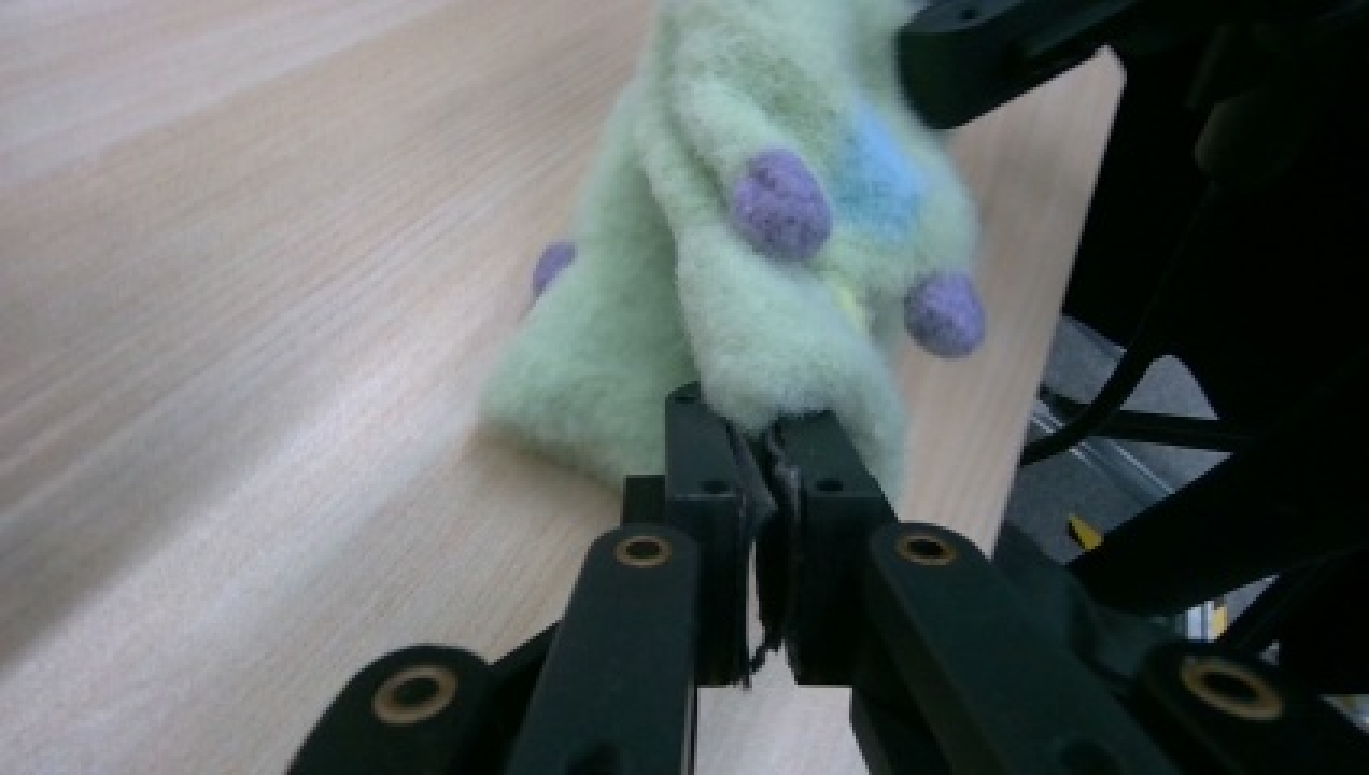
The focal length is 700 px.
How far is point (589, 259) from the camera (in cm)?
12.8
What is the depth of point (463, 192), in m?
0.153
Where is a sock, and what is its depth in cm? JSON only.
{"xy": [760, 276], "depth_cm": 9.2}
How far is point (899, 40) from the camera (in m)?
0.117
